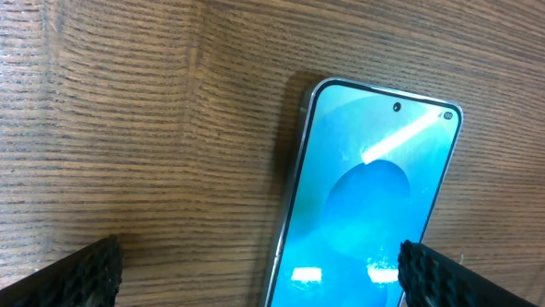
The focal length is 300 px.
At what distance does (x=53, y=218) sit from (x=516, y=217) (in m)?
0.224

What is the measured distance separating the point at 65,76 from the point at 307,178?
0.265ft

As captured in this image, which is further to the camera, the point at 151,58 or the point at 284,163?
the point at 284,163

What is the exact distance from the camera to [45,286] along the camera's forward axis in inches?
2.51

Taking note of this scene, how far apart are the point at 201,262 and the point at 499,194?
159 mm

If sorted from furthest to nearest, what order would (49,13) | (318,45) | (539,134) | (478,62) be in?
1. (539,134)
2. (478,62)
3. (318,45)
4. (49,13)

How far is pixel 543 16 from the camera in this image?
14.0cm

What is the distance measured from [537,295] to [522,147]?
0.119 metres

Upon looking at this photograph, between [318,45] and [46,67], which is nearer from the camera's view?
[46,67]

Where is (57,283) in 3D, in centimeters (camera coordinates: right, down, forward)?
(-4.9, 3.0, 6.7)

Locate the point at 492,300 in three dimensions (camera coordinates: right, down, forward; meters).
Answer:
(0.046, 0.030, 0.063)

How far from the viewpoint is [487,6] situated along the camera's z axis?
12.8 cm

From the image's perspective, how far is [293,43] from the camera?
0.100m

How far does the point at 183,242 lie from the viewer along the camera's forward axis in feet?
0.344

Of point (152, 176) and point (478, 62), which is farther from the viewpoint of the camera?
point (478, 62)

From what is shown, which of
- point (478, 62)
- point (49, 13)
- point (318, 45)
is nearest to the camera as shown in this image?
point (49, 13)

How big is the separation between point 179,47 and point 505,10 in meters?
0.141

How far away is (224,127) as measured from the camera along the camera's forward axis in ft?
0.325

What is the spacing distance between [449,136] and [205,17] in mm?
105

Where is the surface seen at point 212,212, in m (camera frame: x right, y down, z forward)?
(-0.021, 0.021, 0.106)

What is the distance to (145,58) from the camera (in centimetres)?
8.6

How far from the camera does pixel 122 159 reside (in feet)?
0.297

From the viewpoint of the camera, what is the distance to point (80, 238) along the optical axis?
0.092 metres
